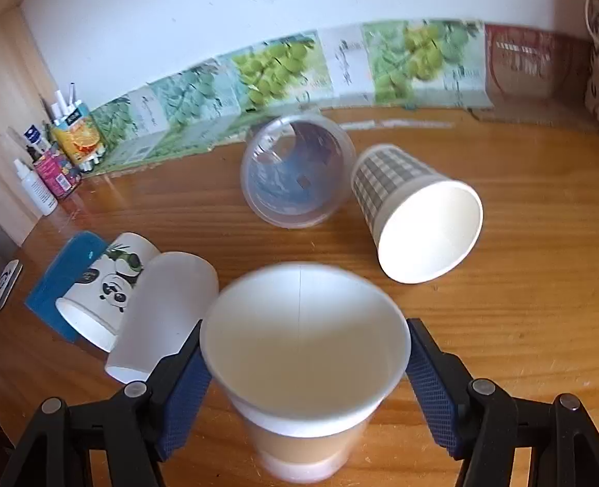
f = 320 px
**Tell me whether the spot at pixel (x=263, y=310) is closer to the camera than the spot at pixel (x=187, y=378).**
No.

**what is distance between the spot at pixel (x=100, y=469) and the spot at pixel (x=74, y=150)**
562mm.

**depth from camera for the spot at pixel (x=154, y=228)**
326mm.

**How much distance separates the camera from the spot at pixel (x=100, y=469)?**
157mm.

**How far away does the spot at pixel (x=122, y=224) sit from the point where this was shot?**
355mm.

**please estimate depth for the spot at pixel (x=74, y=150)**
489mm.

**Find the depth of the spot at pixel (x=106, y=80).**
460mm.

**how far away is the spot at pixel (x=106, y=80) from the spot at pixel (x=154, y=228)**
376mm.

